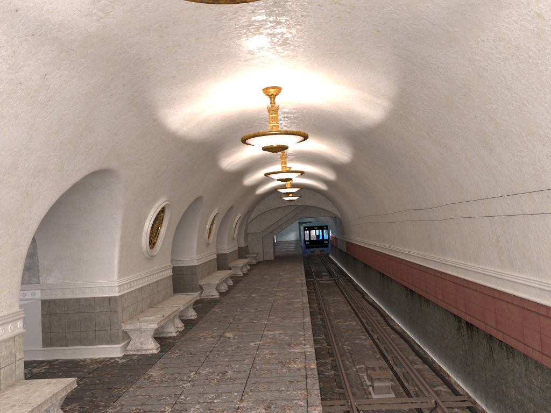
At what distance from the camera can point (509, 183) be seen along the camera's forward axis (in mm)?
5279

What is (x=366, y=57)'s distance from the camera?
533 centimetres

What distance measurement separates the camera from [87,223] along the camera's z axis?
7.66m

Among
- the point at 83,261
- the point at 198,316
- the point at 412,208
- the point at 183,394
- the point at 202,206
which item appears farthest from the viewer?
the point at 202,206

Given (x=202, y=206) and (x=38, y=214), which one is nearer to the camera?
(x=38, y=214)

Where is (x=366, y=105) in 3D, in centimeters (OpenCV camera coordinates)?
(135, -150, 708)

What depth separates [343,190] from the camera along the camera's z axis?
18.1m

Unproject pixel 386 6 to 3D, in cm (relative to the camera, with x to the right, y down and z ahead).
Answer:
(95, -172, 410)

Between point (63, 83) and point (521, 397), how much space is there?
20.9 feet

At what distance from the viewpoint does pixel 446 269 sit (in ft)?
27.7

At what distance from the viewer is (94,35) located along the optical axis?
13.0 ft

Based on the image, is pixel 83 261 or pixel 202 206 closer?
pixel 83 261

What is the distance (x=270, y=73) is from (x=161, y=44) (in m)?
1.99

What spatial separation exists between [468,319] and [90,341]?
6.07 meters

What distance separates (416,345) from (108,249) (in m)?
7.45

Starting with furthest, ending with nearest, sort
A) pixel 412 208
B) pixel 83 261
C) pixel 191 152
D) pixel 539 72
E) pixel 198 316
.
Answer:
pixel 198 316, pixel 412 208, pixel 191 152, pixel 83 261, pixel 539 72

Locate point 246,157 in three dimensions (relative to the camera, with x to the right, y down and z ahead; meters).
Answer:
(-0.75, -1.29, 12.46)

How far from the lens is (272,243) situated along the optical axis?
94.1ft

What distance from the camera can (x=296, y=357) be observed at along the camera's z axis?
279 inches

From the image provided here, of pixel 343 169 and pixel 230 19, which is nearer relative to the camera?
pixel 230 19

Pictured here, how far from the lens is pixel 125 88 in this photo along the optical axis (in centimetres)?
513

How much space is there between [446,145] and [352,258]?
1874cm

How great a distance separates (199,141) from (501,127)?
5.37 meters
